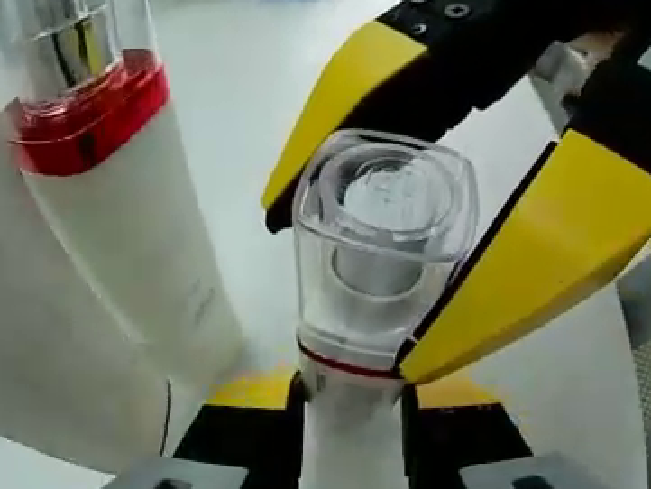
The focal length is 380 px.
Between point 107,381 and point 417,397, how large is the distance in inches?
3.08

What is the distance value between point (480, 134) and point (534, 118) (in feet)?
0.277

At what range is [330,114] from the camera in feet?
0.236

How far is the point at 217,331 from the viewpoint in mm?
134

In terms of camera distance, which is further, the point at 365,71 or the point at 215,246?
the point at 215,246

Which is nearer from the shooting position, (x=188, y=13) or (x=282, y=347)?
(x=282, y=347)

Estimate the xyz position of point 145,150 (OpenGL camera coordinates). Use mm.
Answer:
(-40, 20, -75)

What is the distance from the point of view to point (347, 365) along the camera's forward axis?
3.14 inches

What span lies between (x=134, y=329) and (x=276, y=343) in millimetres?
79

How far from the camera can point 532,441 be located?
0.135 metres

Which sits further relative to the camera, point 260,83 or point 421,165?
point 260,83

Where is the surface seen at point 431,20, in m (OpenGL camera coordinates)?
(0.022, 0.047, -0.068)

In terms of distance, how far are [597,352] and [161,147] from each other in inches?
8.44

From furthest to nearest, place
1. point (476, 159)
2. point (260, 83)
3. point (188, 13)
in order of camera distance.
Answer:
point (188, 13) > point (260, 83) > point (476, 159)

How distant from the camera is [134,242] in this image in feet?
0.269

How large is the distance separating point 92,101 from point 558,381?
0.675 ft

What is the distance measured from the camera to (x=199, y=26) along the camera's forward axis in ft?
1.542

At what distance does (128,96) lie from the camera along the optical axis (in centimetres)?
6.7

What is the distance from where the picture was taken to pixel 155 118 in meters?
0.076

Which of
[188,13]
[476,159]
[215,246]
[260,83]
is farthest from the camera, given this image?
[188,13]

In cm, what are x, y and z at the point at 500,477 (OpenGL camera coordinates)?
(3.1, -4.4, -5.6)

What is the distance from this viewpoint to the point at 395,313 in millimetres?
72

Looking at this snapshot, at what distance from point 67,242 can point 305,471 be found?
0.119 m
